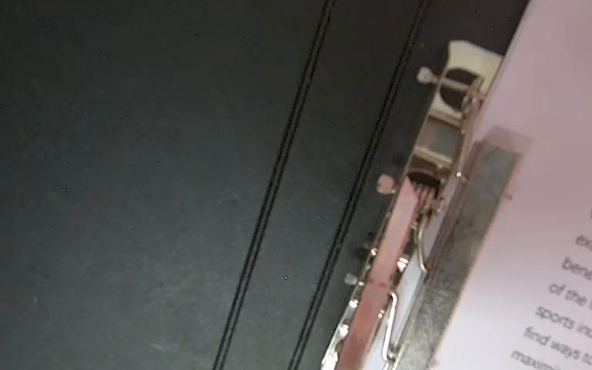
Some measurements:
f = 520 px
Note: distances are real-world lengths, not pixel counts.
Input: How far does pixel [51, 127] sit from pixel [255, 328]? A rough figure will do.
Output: 7 cm
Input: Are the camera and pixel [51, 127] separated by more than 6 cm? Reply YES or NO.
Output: YES
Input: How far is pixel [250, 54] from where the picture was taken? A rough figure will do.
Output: 13 cm
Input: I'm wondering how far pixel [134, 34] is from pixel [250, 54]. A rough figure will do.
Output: 3 cm
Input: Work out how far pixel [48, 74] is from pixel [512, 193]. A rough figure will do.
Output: 12 cm
